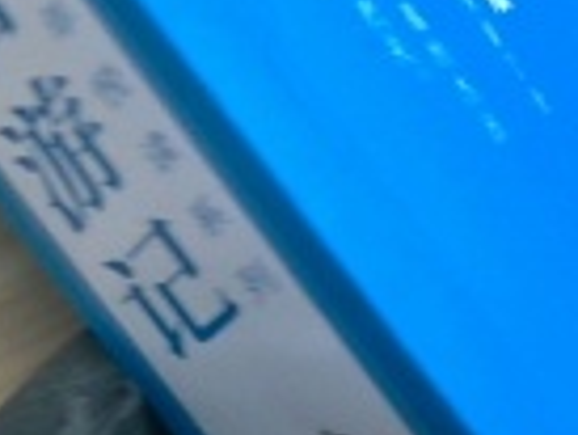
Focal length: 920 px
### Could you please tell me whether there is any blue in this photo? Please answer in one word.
Yes

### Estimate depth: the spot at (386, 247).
roughly 7.5 cm

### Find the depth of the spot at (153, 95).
roughly 7.4 cm

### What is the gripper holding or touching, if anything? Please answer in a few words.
No gripper is visible here.

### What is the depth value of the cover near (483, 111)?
roughly 9.1 cm

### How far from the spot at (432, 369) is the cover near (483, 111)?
roughly 3.1 cm

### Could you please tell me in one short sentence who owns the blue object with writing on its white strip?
I'm sorry, but the photo can't show who owns it.

